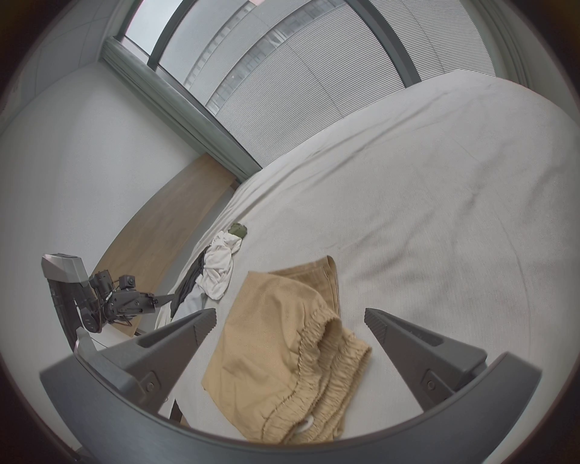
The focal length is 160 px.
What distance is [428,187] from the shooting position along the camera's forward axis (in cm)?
19.3

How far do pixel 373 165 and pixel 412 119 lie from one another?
0.247m

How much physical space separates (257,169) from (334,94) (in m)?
0.863

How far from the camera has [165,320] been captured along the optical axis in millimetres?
585

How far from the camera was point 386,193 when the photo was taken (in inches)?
9.83

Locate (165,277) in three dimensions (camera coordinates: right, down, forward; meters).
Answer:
(-0.786, 0.284, 0.810)

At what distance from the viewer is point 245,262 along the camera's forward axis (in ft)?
1.423

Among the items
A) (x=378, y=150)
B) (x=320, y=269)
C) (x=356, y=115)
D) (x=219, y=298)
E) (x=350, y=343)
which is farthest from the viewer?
(x=356, y=115)

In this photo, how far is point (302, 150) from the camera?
836 mm

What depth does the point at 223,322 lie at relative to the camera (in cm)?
32.4

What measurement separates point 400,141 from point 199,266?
30.07 inches

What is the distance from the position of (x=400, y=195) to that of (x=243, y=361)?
34.1 cm

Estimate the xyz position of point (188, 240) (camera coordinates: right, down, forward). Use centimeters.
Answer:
(-71.1, 5.0, 97.7)

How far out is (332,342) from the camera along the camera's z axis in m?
0.132

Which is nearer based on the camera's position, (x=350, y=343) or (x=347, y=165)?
(x=350, y=343)

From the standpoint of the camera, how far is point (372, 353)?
4.92 inches

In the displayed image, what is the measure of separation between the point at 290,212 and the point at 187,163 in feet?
4.172

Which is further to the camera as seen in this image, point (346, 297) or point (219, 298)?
point (219, 298)

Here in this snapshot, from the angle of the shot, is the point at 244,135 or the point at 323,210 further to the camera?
the point at 244,135

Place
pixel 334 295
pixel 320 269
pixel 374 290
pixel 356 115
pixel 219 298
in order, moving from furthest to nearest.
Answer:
pixel 356 115 → pixel 219 298 → pixel 320 269 → pixel 334 295 → pixel 374 290

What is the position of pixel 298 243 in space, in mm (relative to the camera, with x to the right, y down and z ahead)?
(17, 21, 329)

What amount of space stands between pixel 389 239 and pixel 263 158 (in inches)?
53.25

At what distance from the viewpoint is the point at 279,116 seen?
39.84 inches
